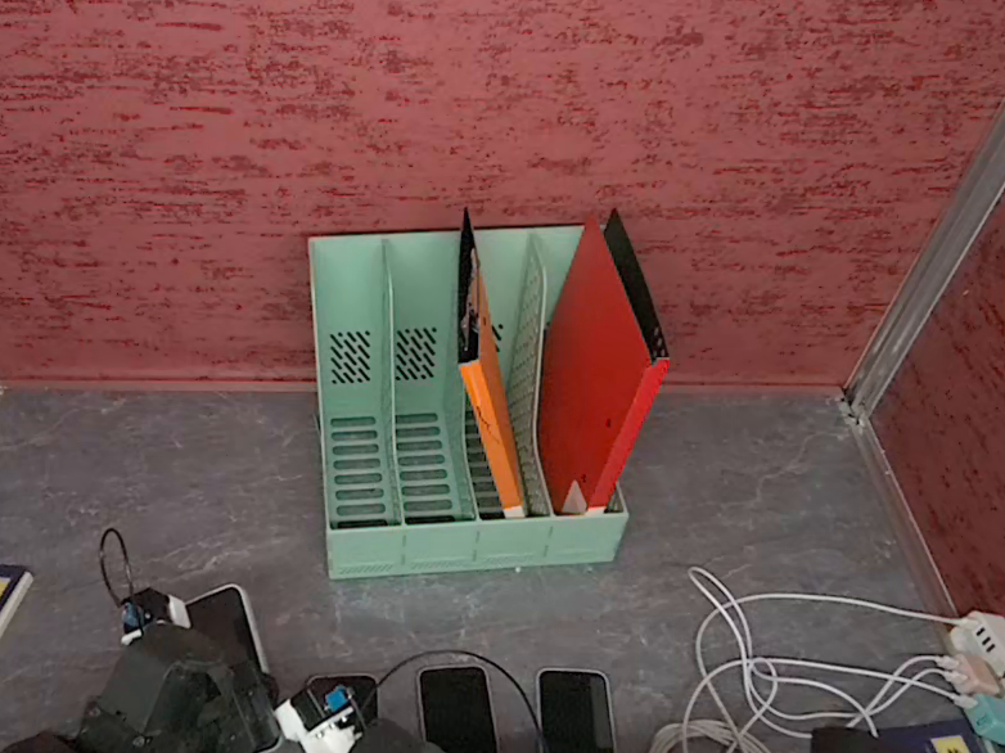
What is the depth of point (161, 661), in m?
0.590
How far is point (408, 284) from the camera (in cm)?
104.3
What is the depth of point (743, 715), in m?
0.934
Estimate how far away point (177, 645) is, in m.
0.619
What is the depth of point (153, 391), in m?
1.236
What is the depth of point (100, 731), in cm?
59.8
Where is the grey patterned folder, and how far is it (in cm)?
(532, 289), 104.9 cm
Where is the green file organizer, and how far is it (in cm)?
(410, 488), 112.8 cm
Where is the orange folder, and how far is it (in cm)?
(477, 359), 82.9 cm
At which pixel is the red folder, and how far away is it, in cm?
(596, 418), 92.5 cm
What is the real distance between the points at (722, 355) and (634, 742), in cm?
55.8
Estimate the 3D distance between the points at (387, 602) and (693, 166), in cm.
58.4
